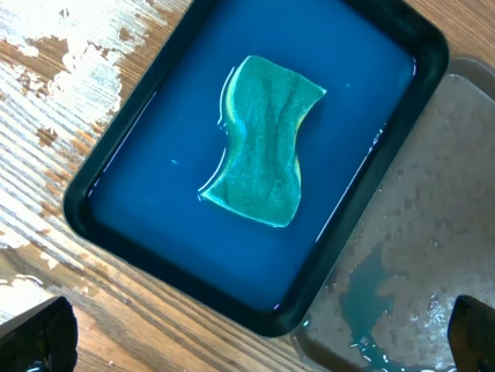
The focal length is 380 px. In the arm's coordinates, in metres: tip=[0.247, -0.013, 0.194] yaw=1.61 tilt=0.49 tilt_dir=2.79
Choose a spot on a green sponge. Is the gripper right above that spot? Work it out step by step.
Green sponge: at (271, 96)
Where the gripper would land: (209, 226)
Offset right in the image: about 0.043 m
Offset up in the image: about 0.096 m
Image right, in the arm's axes = (cos(yaw), sin(yaw)) = (cos(1.61), sin(1.61)) = (-0.039, 0.999)
Image up, in the arm's axes = (-sin(yaw), cos(yaw)) = (-0.999, -0.039)
Move = offset right * image right + offset up * image up = 0.043 * (-0.039, 0.999) + 0.096 * (-0.999, -0.039) = (-0.098, 0.039) m
New position = tip + move = (0.247, -0.013) + (-0.098, 0.039) = (0.149, 0.026) m
Length of the move = sqrt((-0.098)^2 + 0.039^2) = 0.105 m
Lined up (within 0.02 m)? 0.105 >= 0.02, so no
